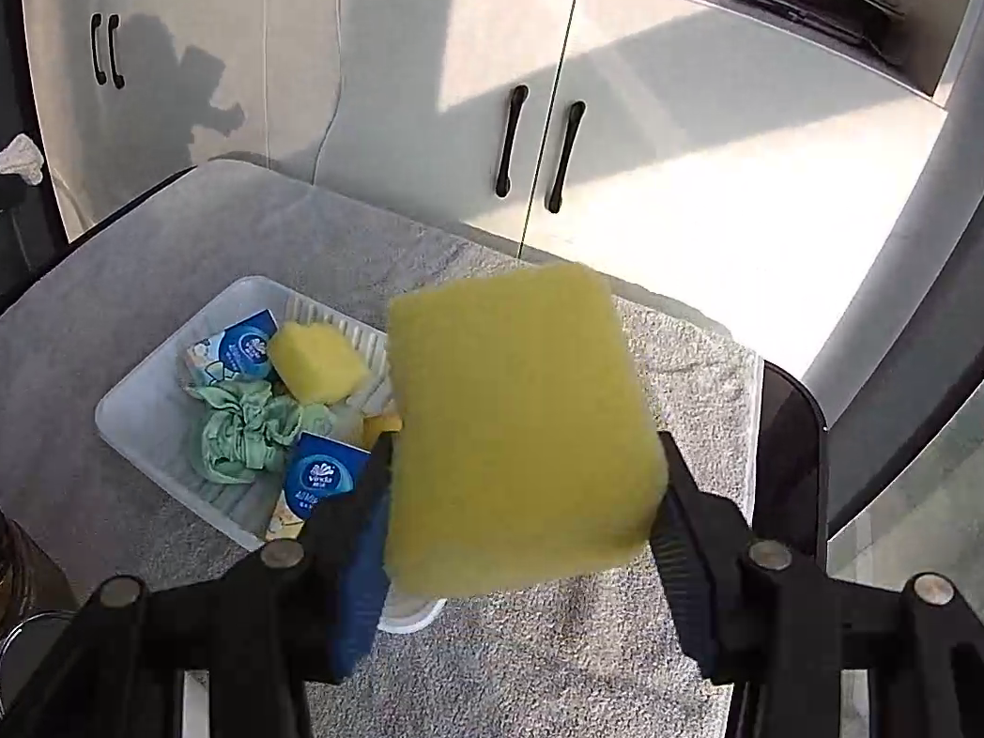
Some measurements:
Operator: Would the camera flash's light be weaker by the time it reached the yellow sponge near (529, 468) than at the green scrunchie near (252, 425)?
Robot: no
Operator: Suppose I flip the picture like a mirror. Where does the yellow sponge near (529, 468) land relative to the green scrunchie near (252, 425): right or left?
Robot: left
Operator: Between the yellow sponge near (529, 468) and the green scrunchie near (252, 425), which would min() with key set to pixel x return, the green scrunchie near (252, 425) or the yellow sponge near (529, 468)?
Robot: the green scrunchie
